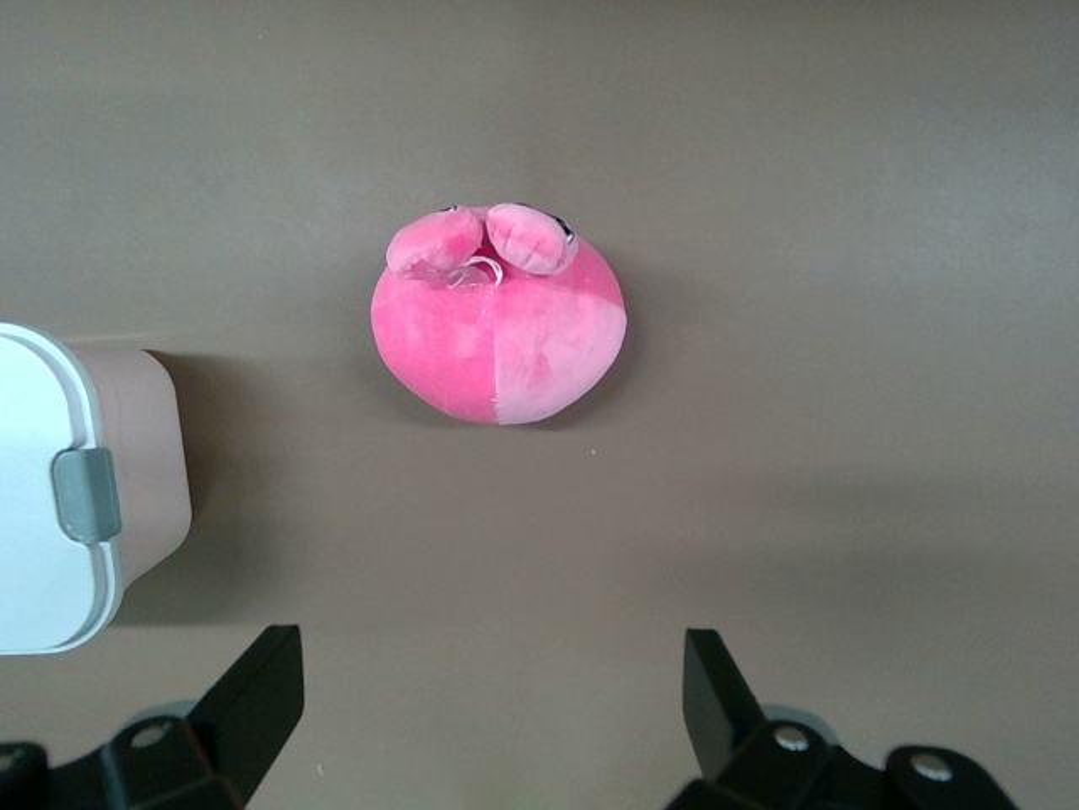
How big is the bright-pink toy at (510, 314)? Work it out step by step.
True size ≈ 18.4 cm
Edge pixels: (371, 314), (624, 314)
Size in pixels = 624 - 371 = 253 px
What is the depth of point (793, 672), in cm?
59.3
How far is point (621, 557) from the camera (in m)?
0.59
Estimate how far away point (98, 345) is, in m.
0.59
